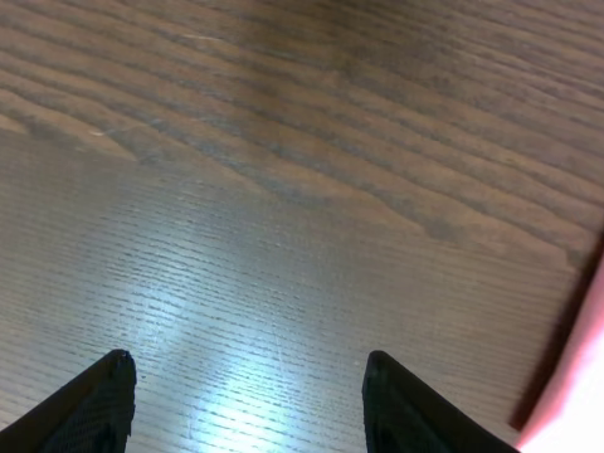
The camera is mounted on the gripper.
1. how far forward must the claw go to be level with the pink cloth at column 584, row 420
9.0cm
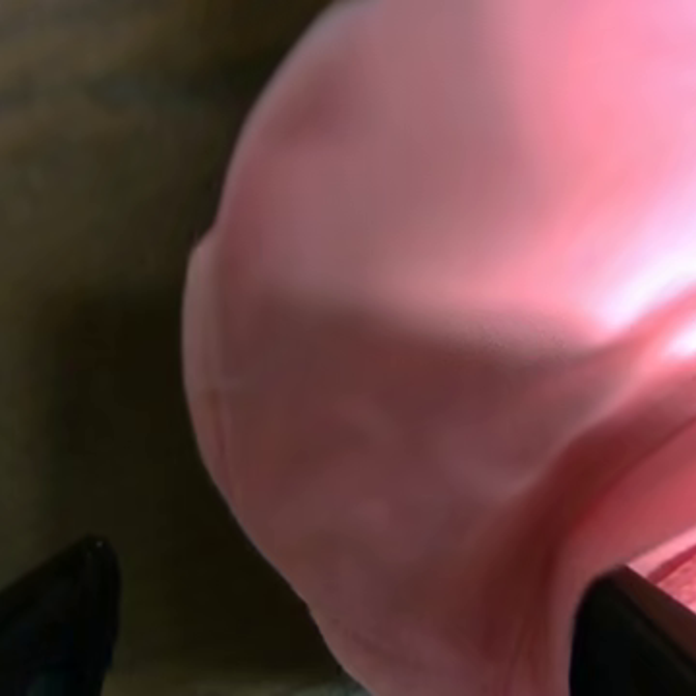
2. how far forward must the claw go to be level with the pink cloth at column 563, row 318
1.9cm
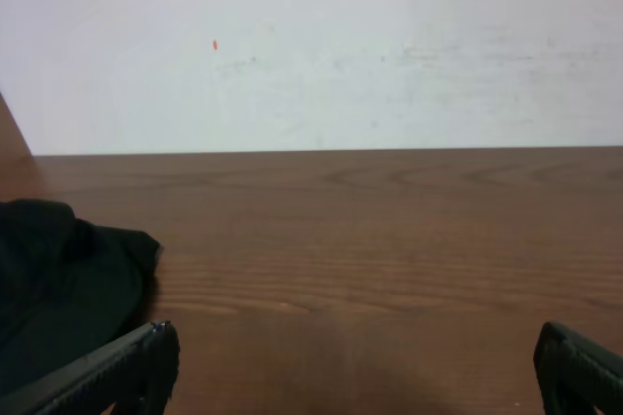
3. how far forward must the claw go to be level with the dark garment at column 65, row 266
18.3cm
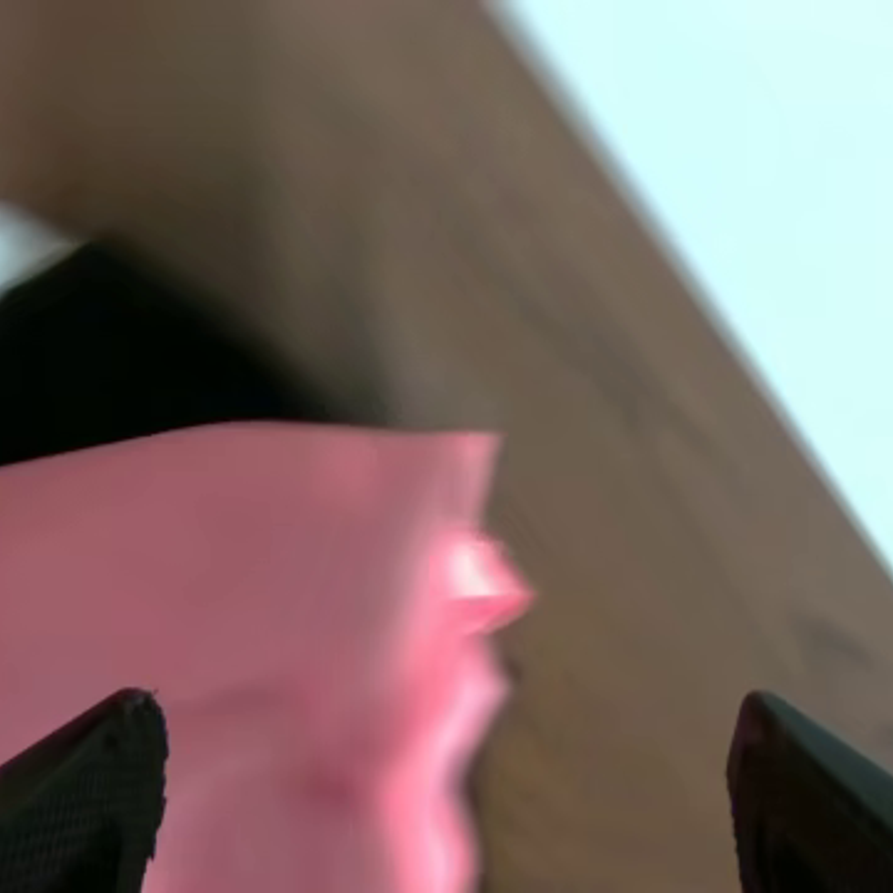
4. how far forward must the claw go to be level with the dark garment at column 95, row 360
14.1cm
